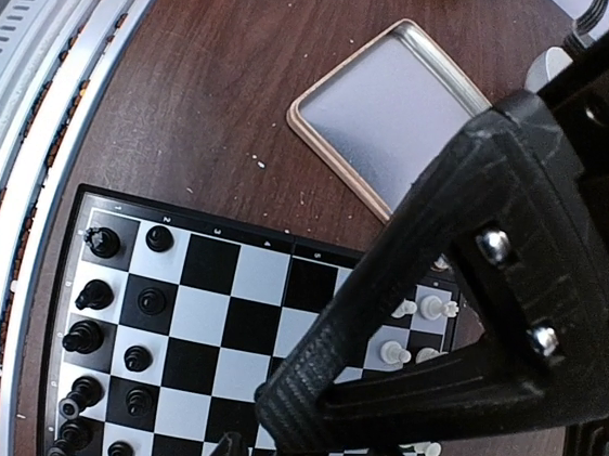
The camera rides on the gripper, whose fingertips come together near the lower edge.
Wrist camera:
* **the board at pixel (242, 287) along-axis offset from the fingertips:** 13.0 centimetres.
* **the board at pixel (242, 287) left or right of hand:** Left.
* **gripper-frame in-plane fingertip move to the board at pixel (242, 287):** Left: 3.8 centimetres and down: 2.1 centimetres.
